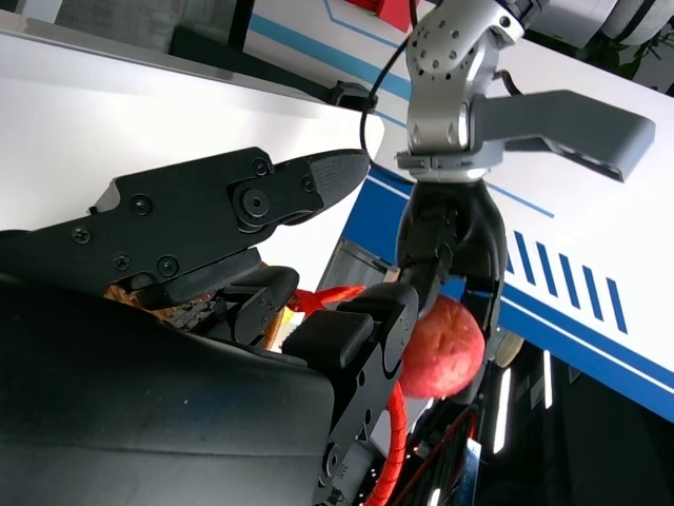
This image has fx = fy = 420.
Q: Tell me which of the apple @ [442, 347] and the spot at [50, 54] is more distant from the lens.
A: The apple @ [442, 347].
Q: Which one is deeper in the image, the spot at [566, 140] or the spot at [550, 364]?
A: The spot at [550, 364].
Q: Distance of the spot at [638, 333] from the lens? Roughly is fine. Spell it out.
A: One hundred five centimetres.
Q: The spot at [499, 432]: less than 600 centimetres from camera? Answer yes or no.
A: Yes.
Q: If I'm looking through this camera, how far away is the spot at [627, 411]? Roughly is fine. Spell it out.
A: Two hundred ninety-five centimetres.
Q: For this image, determine the depth of the spot at [180, 234]. Roughly is fine. Spell it out.
A: Eight centimetres.
